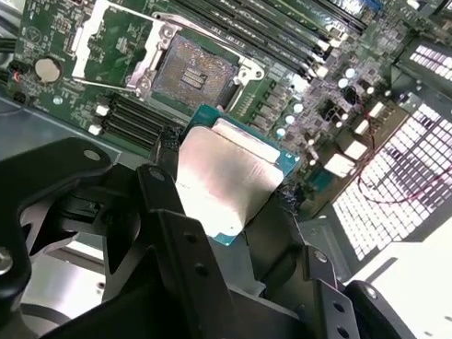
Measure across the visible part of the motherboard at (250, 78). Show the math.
Actual span: about 32.0 cm
Edges: (11, 78), (388, 78)
Span in pixels = 388 - 11 = 377 px
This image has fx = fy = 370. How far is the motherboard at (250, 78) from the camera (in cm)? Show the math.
Distance from the camera = focal length * actual span / span in pixels = 370 * 32.0 / 377 = 31.4 cm
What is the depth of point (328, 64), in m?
0.284
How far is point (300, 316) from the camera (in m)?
0.094
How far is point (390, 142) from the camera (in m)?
0.299
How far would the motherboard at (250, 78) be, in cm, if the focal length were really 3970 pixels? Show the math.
Distance from the camera = focal length * actual span / span in pixels = 3970 * 32.0 / 377 = 337.0 cm
